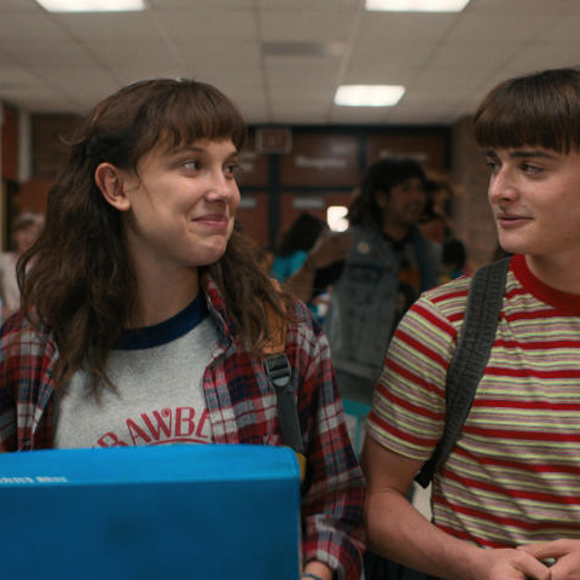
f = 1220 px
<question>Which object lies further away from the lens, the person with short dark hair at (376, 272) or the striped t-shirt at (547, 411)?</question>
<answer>The person with short dark hair.</answer>
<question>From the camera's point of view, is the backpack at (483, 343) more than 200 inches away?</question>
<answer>No.</answer>
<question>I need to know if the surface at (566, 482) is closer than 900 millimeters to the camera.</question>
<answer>No.</answer>
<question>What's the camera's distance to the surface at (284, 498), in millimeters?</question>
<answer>About 1519 millimeters.</answer>
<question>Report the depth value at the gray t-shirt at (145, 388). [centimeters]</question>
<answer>About 175.2 centimeters.</answer>
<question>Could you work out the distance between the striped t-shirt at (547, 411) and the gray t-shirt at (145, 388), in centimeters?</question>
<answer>About 58.2 centimeters.</answer>
